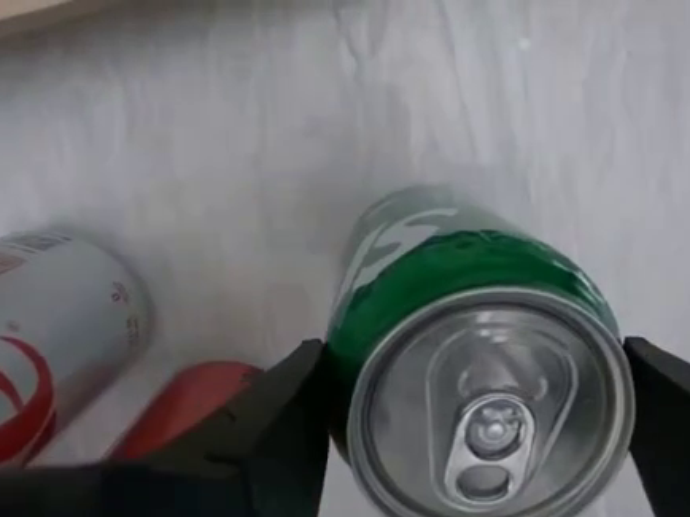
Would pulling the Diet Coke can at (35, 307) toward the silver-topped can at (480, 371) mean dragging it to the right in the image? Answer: yes
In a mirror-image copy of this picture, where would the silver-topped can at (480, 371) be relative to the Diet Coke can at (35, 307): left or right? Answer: left
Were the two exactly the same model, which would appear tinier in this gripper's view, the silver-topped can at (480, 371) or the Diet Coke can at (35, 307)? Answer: the Diet Coke can
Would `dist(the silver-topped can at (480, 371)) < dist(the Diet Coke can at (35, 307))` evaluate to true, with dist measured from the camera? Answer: yes
